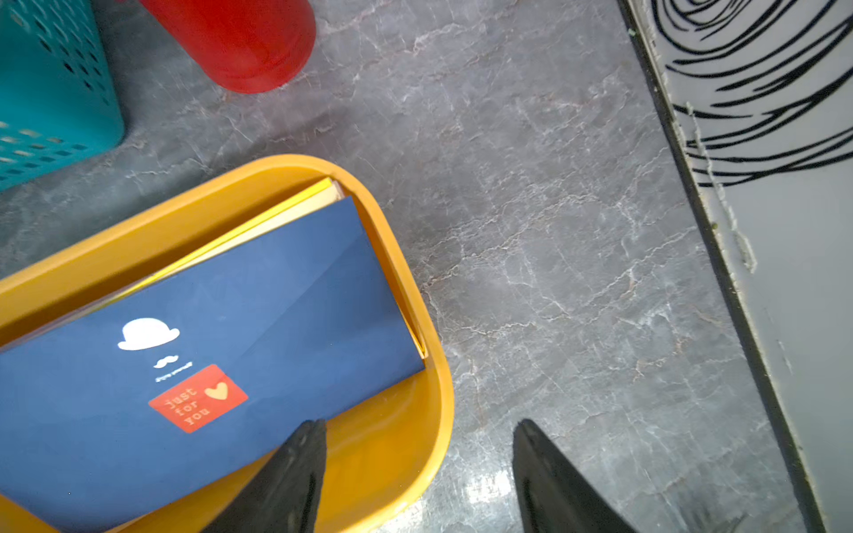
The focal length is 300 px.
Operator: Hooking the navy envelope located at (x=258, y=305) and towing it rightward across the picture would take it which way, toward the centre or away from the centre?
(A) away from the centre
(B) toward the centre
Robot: B
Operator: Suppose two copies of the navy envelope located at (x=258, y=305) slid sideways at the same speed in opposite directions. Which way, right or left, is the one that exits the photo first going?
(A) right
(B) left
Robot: B
